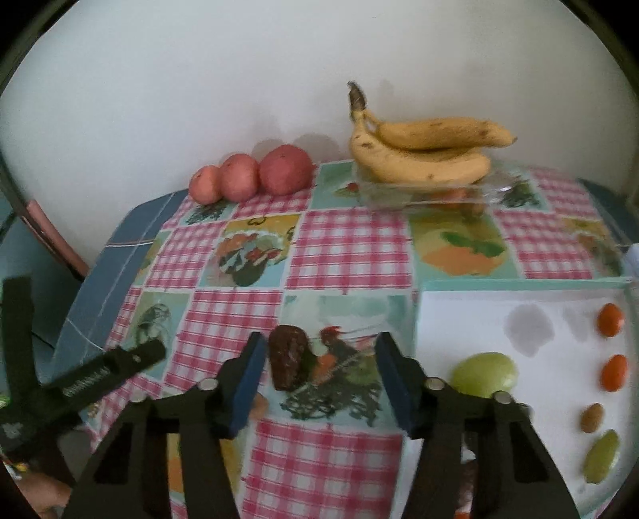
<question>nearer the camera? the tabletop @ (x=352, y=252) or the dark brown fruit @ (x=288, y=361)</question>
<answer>The dark brown fruit is closer to the camera.</answer>
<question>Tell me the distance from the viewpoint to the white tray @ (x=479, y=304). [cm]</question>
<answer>It's roughly 17.7 centimeters from the lens.</answer>
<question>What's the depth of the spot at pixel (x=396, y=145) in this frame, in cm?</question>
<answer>23.7 centimeters or so.</answer>
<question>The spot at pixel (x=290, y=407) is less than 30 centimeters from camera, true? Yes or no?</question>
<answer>Yes</answer>
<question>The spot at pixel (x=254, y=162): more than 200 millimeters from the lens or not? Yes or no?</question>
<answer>Yes</answer>
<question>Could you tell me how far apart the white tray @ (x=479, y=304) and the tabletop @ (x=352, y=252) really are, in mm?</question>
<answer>Estimated: 134 millimeters.</answer>
